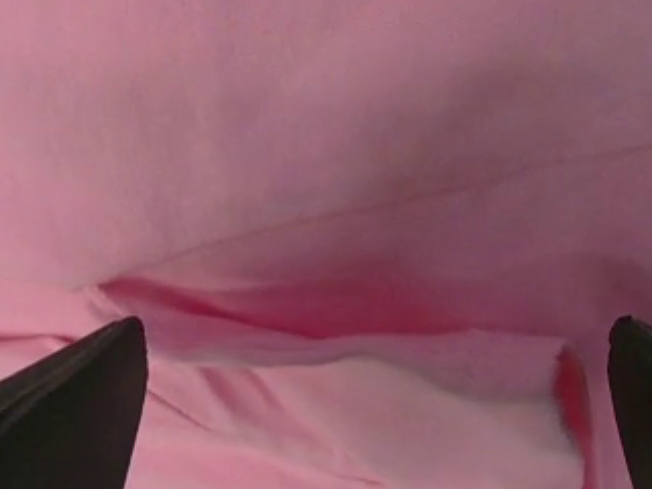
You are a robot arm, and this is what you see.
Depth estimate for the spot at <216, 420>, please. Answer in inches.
8.2in
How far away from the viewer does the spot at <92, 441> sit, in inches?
4.8in
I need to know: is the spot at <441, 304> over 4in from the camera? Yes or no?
Yes
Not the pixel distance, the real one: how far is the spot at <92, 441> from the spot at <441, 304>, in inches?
3.1in
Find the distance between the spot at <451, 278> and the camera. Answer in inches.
6.6in
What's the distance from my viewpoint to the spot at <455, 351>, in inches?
6.8in
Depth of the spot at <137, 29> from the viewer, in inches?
6.3in
